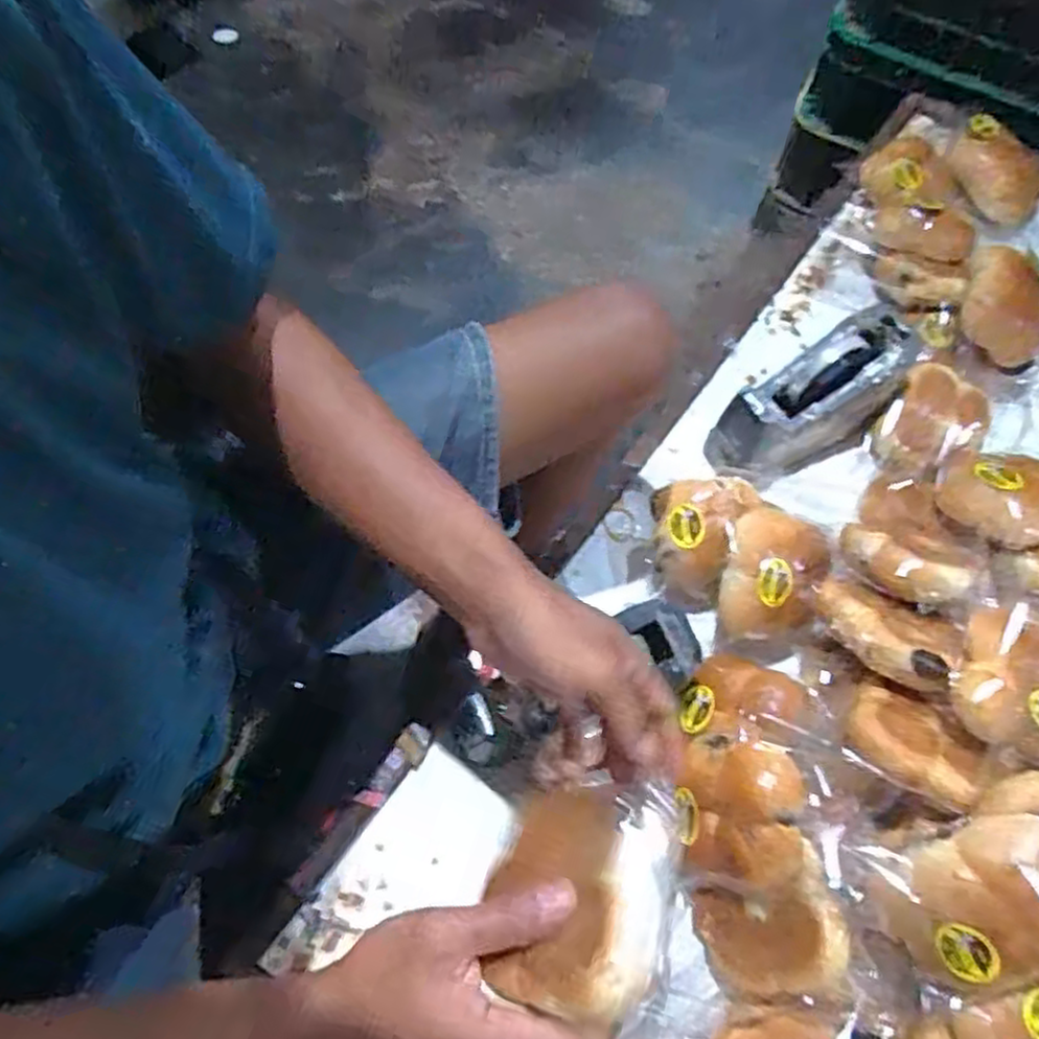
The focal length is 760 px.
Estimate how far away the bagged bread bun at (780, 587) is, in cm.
65.6
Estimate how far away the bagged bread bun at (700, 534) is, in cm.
69.7
